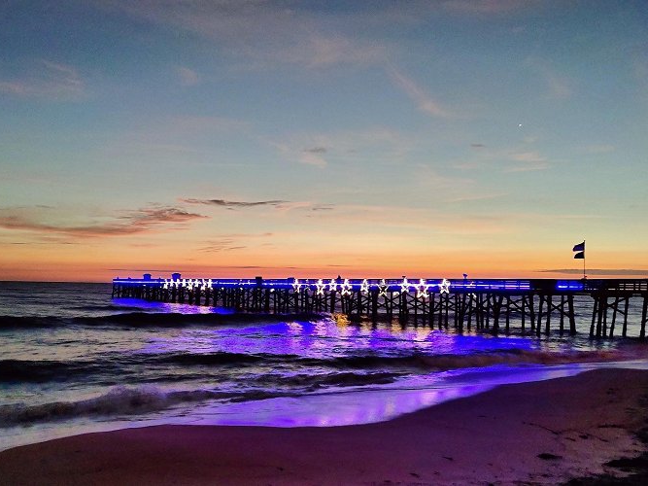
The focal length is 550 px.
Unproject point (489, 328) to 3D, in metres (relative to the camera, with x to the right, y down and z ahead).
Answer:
(13.71, 7.08, 45.48)

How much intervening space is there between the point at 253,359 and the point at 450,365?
28.9ft

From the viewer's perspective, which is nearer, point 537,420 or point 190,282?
point 537,420

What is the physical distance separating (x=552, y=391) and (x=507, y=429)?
194 inches

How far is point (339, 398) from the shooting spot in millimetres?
14565

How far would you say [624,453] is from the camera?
26.7 feet

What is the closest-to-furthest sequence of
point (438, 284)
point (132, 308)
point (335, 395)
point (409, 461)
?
point (409, 461) < point (335, 395) < point (438, 284) < point (132, 308)

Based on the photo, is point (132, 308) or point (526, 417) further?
point (132, 308)

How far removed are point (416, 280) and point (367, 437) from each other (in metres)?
39.7

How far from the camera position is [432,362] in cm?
2341

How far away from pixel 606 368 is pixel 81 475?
1649 centimetres

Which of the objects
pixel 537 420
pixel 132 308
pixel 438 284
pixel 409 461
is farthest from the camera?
pixel 132 308

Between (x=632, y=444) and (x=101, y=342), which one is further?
(x=101, y=342)

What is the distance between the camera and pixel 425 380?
18.3 meters

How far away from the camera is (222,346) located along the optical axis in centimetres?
3178

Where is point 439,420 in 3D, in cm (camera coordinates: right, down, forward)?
(237, 364, 1121)

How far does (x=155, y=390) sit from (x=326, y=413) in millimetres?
6724

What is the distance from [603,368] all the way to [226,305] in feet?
202

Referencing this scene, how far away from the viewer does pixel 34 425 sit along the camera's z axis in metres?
11.7

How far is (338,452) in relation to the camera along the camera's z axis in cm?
877

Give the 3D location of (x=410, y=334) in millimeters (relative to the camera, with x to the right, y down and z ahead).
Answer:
(5977, 6362, 37828)

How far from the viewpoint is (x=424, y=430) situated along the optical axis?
10342 millimetres

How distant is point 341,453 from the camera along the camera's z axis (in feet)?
28.6
